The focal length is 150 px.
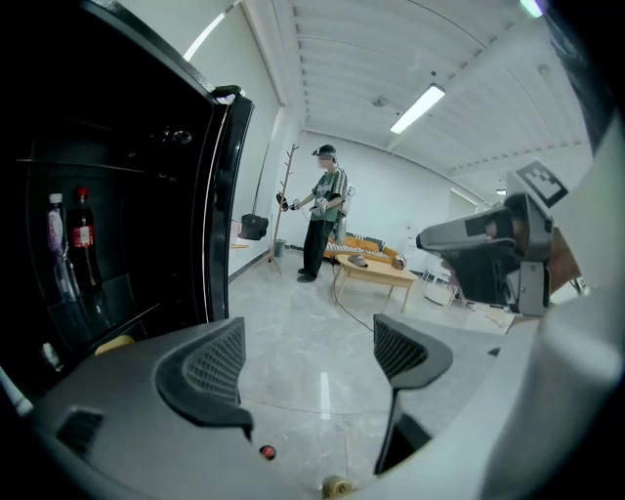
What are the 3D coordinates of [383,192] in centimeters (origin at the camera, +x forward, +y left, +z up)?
(304.5, -166.5, 123.8)

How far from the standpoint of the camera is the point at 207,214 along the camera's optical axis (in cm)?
25.0

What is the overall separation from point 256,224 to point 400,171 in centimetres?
337.7

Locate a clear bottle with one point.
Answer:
(60,244)

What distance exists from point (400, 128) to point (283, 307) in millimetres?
2975

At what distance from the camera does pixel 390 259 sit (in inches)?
107.94

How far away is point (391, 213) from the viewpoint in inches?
123.11

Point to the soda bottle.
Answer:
(83, 232)

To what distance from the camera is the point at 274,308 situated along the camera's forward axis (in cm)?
123.4

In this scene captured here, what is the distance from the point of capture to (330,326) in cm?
114.0

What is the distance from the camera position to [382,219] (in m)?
3.166

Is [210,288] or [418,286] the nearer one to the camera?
[210,288]

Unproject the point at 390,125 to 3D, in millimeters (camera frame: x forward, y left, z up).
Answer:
(2134, -1530, 2334)

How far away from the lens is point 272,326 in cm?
100.8

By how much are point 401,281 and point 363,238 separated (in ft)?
6.317

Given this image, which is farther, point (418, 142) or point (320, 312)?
point (418, 142)

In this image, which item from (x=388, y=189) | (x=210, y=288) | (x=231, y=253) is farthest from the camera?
(x=388, y=189)

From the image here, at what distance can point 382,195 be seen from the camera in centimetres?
306.0

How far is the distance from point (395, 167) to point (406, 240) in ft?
5.705
